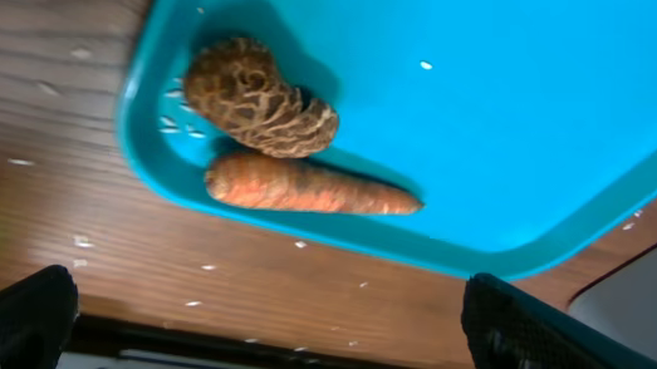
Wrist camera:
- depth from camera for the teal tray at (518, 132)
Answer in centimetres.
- About 21.5 centimetres.
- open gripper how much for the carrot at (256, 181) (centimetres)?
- Looks like 2.2 centimetres.
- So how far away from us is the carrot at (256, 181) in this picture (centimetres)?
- Maybe 17.7 centimetres.
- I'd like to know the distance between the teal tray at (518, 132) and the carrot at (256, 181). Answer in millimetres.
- My estimate is 144 millimetres.
